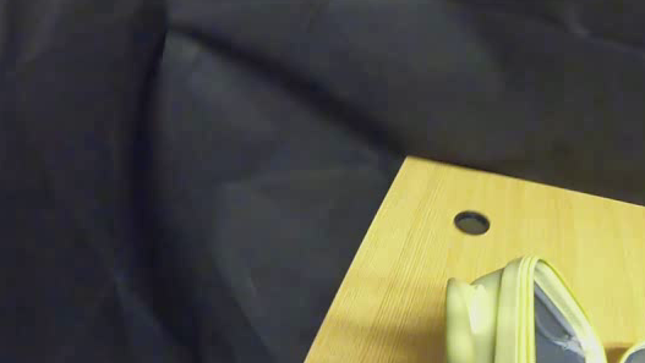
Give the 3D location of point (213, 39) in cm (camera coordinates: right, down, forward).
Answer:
(-19.8, -25.9, 60.1)

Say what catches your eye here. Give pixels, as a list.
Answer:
- lid [546, 335]

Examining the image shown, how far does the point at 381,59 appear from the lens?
0.564 m

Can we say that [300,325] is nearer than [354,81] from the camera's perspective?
No

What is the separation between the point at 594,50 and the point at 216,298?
0.933m

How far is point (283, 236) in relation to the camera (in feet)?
2.711

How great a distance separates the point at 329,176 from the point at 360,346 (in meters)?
0.414

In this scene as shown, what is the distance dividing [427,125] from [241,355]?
0.858 meters

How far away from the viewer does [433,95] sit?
0.584 meters

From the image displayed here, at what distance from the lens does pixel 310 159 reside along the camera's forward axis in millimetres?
753

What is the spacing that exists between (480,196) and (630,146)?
0.917ft

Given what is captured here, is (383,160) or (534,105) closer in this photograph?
(534,105)

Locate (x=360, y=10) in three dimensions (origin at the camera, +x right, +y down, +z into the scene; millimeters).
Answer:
(35, -274, 510)

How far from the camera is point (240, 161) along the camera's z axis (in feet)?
2.428

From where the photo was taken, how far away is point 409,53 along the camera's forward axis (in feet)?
1.764

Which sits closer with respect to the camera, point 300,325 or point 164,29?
point 164,29

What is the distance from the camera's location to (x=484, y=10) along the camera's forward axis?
43.4cm

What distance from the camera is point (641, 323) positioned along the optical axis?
0.370 metres
